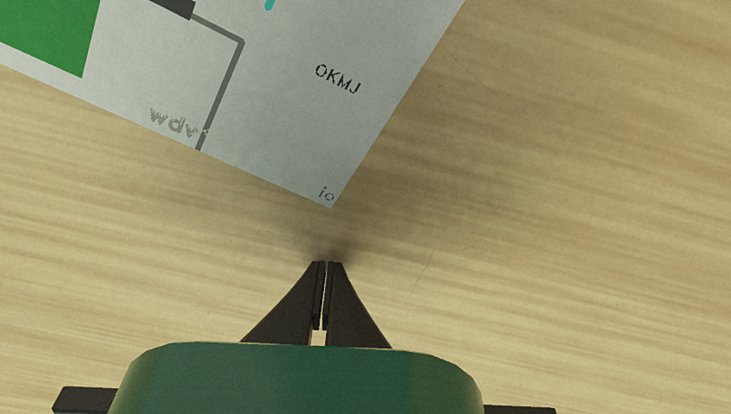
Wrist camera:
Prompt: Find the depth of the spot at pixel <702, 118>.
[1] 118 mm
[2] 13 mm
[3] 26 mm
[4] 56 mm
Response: 1

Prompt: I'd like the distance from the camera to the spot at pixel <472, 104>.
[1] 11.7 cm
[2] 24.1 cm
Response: 1

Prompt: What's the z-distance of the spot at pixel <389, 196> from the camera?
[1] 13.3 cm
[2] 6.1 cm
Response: 1

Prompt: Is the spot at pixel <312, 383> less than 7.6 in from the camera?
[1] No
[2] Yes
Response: 2

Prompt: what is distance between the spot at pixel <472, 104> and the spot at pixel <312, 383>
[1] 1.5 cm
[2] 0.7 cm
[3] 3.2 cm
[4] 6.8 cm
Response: 4

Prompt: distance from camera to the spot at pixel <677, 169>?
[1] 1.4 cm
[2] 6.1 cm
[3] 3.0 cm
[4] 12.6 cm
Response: 4

